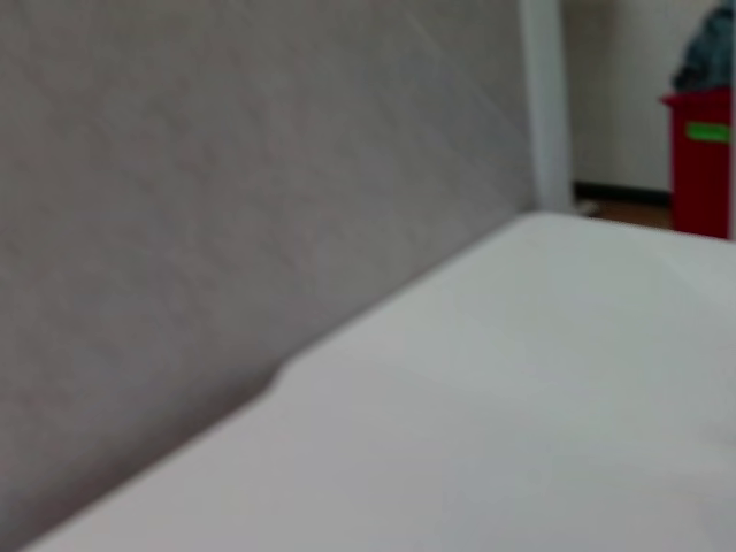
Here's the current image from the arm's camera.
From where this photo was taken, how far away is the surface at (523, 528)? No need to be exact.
About 45 cm
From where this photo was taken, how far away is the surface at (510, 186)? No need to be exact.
About 89 cm
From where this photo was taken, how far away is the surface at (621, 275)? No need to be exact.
About 74 cm
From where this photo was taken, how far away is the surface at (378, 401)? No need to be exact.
About 62 cm
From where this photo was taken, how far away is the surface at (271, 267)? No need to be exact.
About 66 cm
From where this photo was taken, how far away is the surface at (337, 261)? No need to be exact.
About 71 cm
